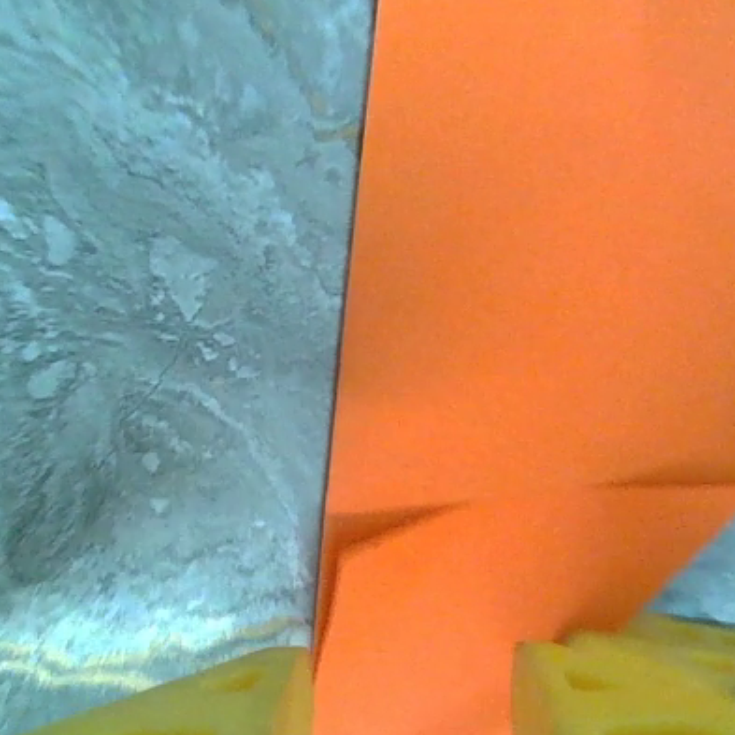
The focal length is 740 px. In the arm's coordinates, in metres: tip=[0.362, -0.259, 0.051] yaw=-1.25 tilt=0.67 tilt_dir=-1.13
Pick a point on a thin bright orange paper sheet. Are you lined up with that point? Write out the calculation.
Thin bright orange paper sheet: at (548, 408)
Spot straight below the gripper: (269, 560)
Offset right in the image ~ 0.059 m
Offset up in the image ~ 0.014 m
Image right, in the arm's axes = (cos(yaw), sin(yaw)) = (cos(-1.25), sin(-1.25)) = (0.315, -0.949)
Image up, in the arm's axes = (-sin(yaw), cos(yaw)) = (0.949, 0.315)
Move = offset right * image right + offset up * image up = 0.059 * (0.315, -0.949) + 0.014 * (0.949, 0.315) = (0.032, -0.052) m
New position = tip + move = (0.362, -0.259) + (0.032, -0.052) = (0.394, -0.311) m
Length of the move = sqrt(0.032**2 + (-0.052)**2) = 0.061 m
Lined up (within 0.02 m)? 0.061 >= 0.02, so no
